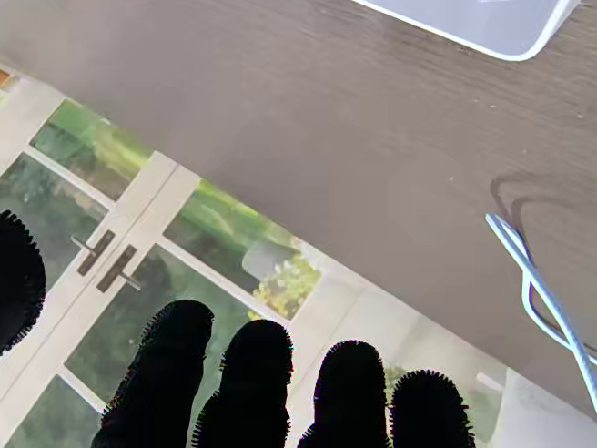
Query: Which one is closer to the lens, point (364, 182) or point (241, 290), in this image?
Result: Looks like point (364, 182).
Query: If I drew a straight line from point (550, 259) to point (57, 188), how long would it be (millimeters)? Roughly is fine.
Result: Just about 596 millimeters.
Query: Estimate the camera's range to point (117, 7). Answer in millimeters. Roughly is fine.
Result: Looks like 320 millimeters.
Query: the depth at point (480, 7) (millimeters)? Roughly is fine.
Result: Looks like 120 millimeters.
